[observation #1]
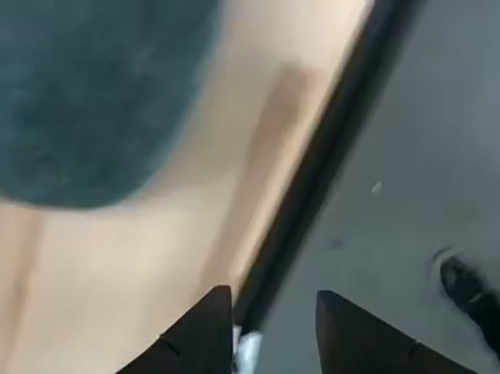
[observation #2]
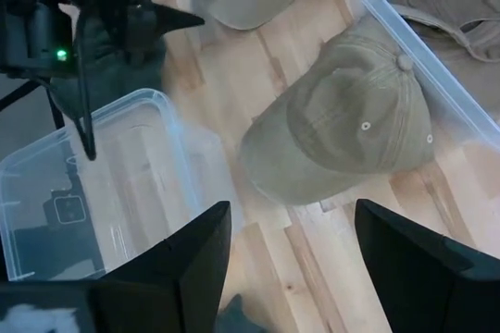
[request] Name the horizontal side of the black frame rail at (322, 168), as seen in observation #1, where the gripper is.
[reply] Left.
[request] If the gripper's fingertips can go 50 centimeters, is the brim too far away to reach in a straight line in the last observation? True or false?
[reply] False.
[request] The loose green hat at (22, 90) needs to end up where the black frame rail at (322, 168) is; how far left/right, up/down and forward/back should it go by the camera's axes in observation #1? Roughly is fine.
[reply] 13 centimeters to the right, 3 centimeters down and 3 centimeters forward.
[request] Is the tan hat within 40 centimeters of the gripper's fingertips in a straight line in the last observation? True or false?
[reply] True.
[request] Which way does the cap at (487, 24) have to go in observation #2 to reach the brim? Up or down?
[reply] Down.
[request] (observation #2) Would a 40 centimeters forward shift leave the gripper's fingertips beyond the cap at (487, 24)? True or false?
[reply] True.
